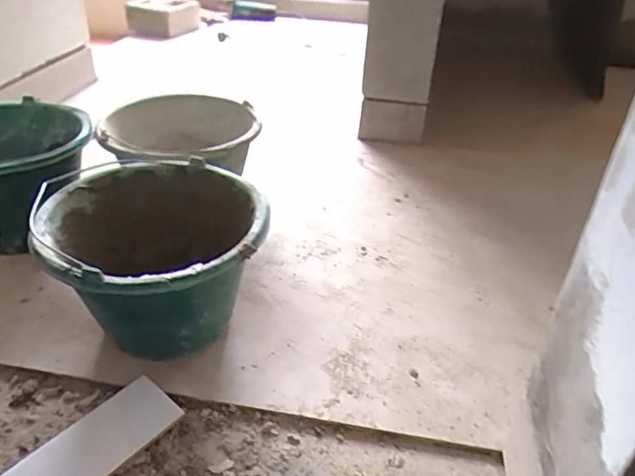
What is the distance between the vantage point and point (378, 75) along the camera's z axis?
3.323 ft

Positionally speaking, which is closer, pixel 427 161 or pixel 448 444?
pixel 448 444

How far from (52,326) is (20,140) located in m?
0.37

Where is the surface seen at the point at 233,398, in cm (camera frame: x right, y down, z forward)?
(-10.0, 19.0, 62.3)

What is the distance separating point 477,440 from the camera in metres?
0.59

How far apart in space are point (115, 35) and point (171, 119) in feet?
3.37

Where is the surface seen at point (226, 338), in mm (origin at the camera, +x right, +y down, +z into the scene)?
(-121, 134, 697)

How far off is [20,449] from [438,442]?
459mm

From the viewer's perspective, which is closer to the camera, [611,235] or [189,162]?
[611,235]

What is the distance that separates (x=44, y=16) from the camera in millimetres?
1181

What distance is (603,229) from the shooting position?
39.0cm

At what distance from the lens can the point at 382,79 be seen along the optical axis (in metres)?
1.02

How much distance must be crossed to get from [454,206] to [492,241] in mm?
139

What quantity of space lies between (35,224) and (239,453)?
0.34m

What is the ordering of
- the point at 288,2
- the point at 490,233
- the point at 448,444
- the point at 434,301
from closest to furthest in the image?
the point at 448,444 → the point at 434,301 → the point at 490,233 → the point at 288,2

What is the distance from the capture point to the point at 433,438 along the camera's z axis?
1.939 ft

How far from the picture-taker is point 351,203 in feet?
3.23

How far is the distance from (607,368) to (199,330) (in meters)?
0.44

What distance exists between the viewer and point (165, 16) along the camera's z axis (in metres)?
1.62

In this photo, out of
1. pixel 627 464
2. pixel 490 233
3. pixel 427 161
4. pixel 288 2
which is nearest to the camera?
pixel 627 464

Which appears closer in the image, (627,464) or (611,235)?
(627,464)

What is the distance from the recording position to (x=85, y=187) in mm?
666

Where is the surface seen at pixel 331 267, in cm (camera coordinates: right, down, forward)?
(2.2, 4.7, 82.6)
